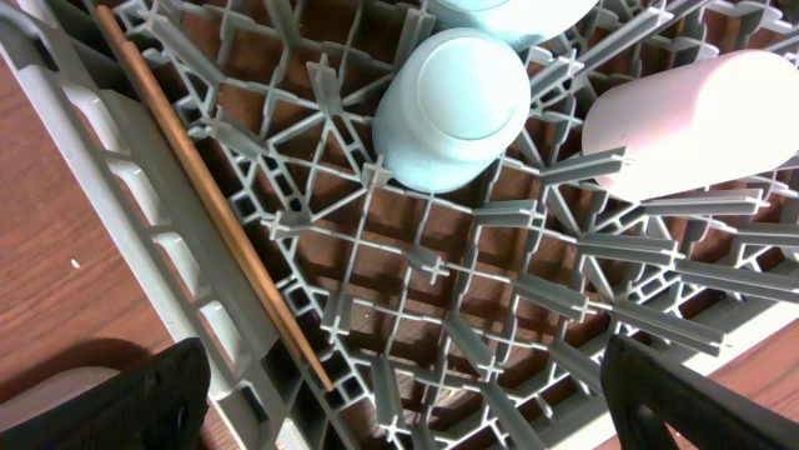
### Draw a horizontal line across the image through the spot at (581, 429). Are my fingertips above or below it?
The fingertips appear above the spot at (581, 429) in the image.

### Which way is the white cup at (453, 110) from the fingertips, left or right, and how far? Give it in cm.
Should be 2.4 cm right.

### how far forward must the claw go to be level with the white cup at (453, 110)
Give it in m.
0.102 m in the pointing direction.

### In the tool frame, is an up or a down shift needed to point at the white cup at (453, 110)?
It's up.

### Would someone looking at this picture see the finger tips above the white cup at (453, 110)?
No.

